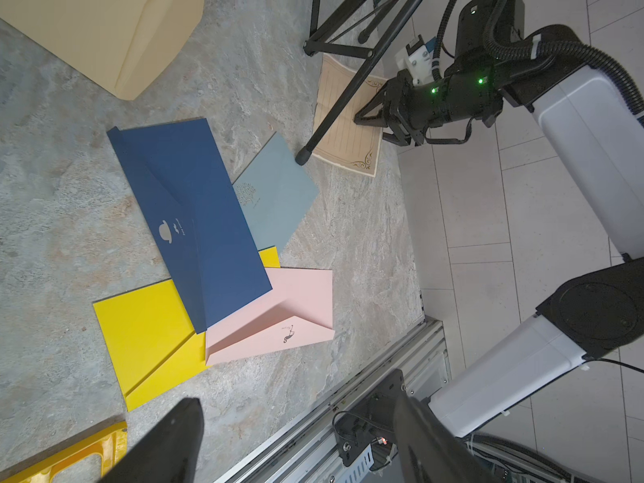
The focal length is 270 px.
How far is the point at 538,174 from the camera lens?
1.754 ft

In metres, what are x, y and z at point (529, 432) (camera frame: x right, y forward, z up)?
(0.460, 0.625, -0.401)

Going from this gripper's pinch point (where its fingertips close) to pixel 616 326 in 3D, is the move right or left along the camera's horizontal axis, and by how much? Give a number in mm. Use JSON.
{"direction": "right", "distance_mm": 299}

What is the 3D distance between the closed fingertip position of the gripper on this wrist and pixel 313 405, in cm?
37.5

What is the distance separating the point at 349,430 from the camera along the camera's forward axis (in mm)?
444

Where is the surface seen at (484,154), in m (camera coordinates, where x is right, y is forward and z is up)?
(0.325, 0.585, 0.163)

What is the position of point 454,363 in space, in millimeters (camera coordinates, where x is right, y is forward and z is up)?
(338, 713, -296)

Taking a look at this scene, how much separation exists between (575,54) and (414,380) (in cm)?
54.7

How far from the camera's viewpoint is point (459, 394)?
39.9 cm

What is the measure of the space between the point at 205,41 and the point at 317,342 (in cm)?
42.2

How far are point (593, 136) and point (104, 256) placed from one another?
485 mm

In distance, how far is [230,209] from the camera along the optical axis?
0.339 m

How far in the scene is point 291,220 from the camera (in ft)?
1.345

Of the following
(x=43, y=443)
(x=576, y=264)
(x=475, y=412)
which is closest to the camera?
(x=43, y=443)

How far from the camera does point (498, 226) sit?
1.938 feet

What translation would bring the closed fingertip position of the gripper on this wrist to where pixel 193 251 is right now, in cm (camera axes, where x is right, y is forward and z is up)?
(-12.8, 17.9, 4.5)

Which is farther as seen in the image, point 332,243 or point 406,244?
point 406,244

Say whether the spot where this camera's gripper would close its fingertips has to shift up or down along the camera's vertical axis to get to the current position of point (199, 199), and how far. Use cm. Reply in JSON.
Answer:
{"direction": "up", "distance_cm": 10.1}

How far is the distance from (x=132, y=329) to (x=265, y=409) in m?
0.202

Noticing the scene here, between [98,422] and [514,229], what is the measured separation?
710 millimetres

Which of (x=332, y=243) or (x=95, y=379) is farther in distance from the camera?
(x=332, y=243)

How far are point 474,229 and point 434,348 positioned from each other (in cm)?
27.8

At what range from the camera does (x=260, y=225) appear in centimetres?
37.2

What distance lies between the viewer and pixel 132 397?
0.825 feet

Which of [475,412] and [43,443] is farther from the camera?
[475,412]

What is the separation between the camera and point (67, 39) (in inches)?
9.56

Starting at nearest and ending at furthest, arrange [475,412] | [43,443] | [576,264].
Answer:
[43,443] < [475,412] < [576,264]
